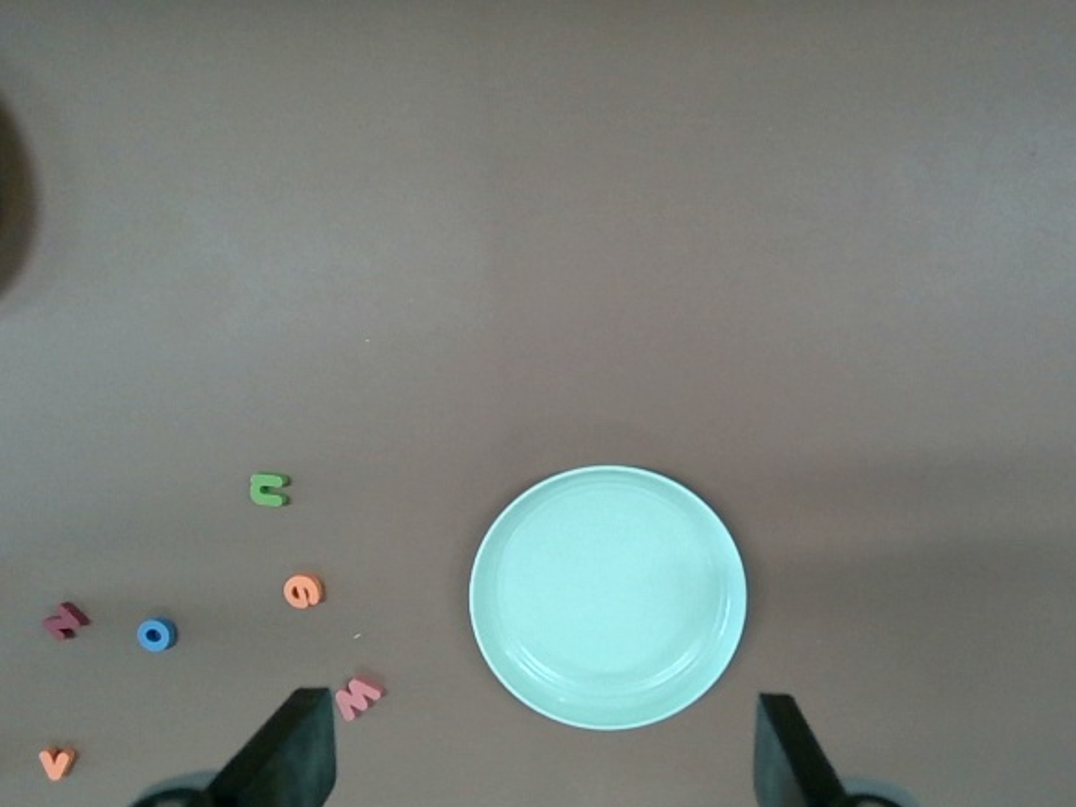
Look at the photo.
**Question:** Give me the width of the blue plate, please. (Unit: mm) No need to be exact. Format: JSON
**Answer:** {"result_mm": 198}

